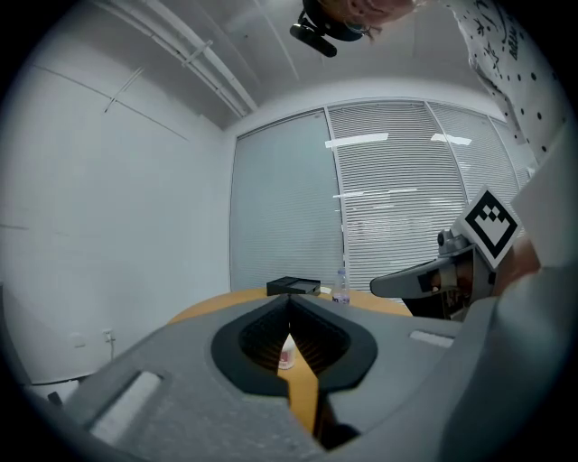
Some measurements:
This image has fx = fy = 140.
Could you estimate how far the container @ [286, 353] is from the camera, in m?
That's 0.247m.
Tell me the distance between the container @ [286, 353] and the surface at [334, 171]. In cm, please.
Straight line: 115.4cm.
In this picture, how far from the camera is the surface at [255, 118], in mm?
1425mm or so.
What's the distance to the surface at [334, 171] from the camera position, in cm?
The camera is 103.2cm from the surface at [334, 171].
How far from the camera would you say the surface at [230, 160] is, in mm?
Its depth is about 1447mm.
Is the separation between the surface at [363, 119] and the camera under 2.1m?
yep
